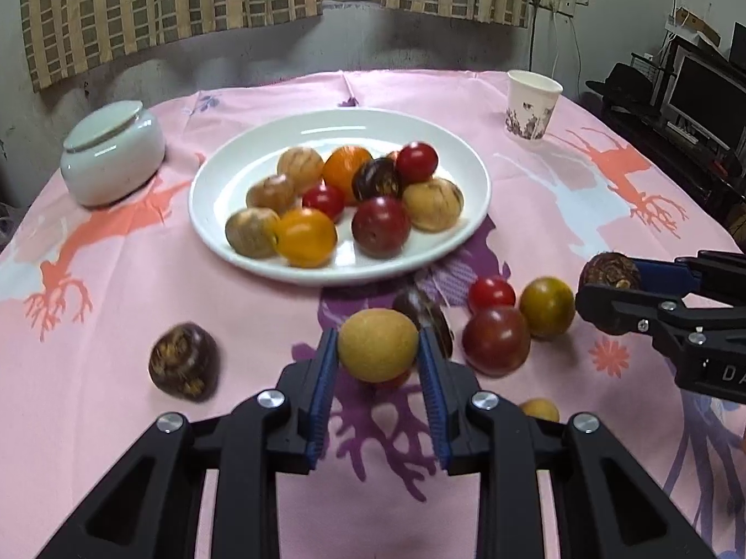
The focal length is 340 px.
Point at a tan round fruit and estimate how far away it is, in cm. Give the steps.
Location: (378, 345)
Edge pixels: (337, 345), (418, 345)
Size in the image = 418 - 337 = 81 px
Real size: about 2.8 cm
Distance from the camera = focal length * real size / size in the image = 340 * 2.8 / 81 = 11.8 cm
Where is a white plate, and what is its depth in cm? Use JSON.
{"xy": [243, 159], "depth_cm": 31.2}
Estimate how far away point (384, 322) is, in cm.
11.2
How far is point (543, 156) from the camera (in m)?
0.364
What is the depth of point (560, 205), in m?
0.299
